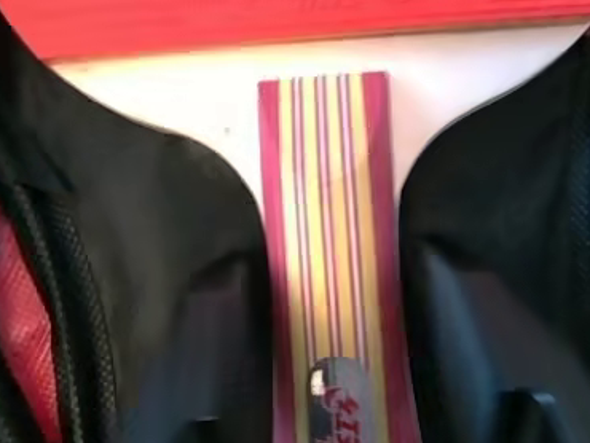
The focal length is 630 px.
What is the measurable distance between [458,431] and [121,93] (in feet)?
0.279

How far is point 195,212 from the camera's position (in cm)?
12.8

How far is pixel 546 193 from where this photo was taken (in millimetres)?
134

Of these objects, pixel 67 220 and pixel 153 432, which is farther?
pixel 67 220

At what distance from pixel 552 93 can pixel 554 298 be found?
44 mm

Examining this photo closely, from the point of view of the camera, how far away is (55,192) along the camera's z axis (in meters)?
0.144

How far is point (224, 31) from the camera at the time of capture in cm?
11.8

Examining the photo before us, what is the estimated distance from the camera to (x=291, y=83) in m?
0.117

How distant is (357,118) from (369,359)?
0.146ft

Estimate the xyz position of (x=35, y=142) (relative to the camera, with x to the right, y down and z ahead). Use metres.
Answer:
(-0.058, -0.018, 0.145)

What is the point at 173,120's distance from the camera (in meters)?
0.122

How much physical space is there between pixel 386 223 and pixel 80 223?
7.1 centimetres

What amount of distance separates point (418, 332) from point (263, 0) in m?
0.066

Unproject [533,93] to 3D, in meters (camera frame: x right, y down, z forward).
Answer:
(0.050, -0.027, 0.128)

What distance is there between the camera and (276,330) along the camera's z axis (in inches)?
4.61

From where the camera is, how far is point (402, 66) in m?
0.118

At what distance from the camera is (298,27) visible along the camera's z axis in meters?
0.116

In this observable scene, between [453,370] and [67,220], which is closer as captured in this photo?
[453,370]

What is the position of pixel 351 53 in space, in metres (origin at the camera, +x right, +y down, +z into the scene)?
(0.011, -0.031, 0.117)

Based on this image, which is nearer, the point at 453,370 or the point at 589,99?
the point at 453,370

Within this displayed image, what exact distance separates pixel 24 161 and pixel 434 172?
90 mm
